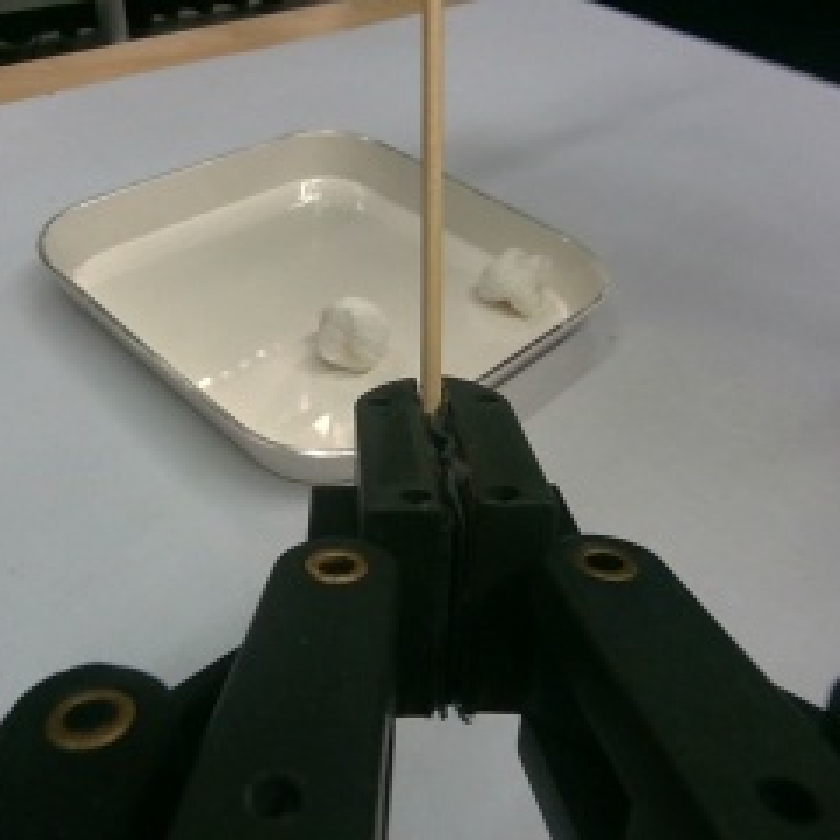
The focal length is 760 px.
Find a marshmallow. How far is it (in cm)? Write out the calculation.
Location: (351, 327)
Endpoints: (351, 299), (351, 369)
Size in the image = 369 - 299 = 70 px
Physical size ≈ 2.1 cm
Depth = focal length · physical size / size in the image = 760 · 2.1 / 70 = 22.8 cm
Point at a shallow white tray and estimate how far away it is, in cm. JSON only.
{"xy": [208, 257], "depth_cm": 27.8}
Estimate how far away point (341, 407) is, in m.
0.226
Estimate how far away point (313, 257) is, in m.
0.284
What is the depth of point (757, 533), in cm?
20.6
